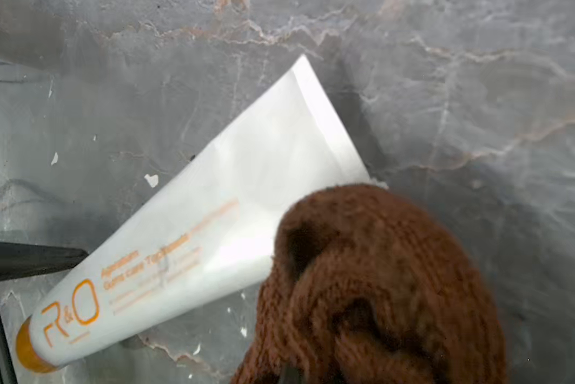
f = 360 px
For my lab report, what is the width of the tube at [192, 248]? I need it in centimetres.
Close to 4.3 centimeters.
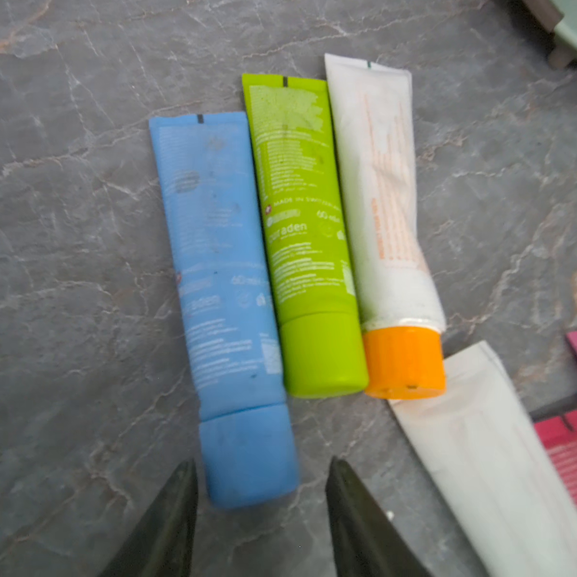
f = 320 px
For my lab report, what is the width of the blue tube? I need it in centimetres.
Close to 3.2 centimeters.
